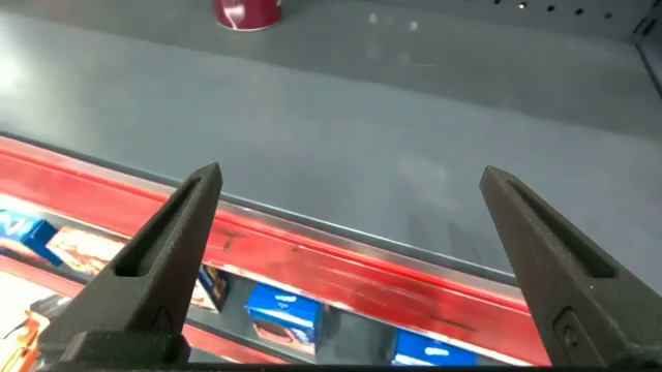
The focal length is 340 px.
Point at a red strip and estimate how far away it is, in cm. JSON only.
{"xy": [212, 344], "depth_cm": 54.1}
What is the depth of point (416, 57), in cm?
33.3
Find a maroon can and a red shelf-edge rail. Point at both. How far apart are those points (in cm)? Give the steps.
Maroon can: pixel (235, 20), depth: about 35.1 cm
Red shelf-edge rail: pixel (479, 319), depth: about 19.2 cm
Difference across the image: about 31.0 cm
Depth difference = 35.1 - 19.2 = 15.9 cm
Total distance = sqrt(difference across the image^2 + depth difference^2) = sqrt(31.0^2 + 15.9^2) = 34.8 cm
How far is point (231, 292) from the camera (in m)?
0.565
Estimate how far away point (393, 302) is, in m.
0.198
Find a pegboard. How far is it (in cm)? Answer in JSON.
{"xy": [607, 19], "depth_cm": 37.0}
